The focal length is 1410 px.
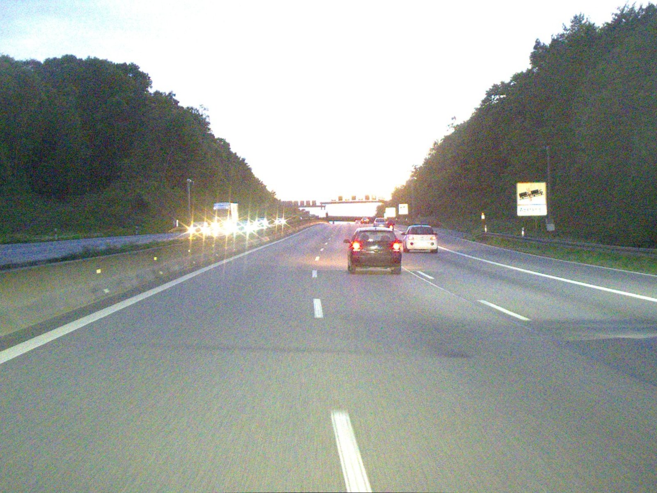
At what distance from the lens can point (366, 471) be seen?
8.79 metres

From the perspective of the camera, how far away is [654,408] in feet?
39.9

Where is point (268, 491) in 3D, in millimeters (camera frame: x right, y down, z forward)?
(-345, 1406, 8152)

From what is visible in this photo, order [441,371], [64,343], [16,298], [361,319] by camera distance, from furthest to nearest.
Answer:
[361,319], [16,298], [64,343], [441,371]

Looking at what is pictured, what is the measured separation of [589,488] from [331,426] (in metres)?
2.88

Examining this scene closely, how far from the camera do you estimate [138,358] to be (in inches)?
632

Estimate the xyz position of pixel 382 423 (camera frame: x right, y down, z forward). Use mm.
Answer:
(420, 1367, 10929)

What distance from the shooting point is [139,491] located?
800 cm

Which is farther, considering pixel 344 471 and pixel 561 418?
pixel 561 418

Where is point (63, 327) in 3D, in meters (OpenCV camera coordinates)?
(-3.81, 1.16, 20.24)

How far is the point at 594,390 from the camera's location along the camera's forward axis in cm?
1349

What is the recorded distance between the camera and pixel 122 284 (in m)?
29.7

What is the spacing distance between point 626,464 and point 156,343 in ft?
32.1

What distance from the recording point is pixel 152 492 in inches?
319

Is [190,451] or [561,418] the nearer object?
[190,451]

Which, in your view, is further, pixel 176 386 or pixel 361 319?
pixel 361 319

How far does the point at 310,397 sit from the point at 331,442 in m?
2.63

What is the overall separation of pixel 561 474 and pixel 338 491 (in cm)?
149

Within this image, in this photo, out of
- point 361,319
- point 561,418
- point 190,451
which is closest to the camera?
point 190,451

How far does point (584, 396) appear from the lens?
12979 mm

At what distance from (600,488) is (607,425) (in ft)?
9.33

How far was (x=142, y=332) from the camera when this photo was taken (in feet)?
64.5

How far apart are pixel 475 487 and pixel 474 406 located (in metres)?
3.79
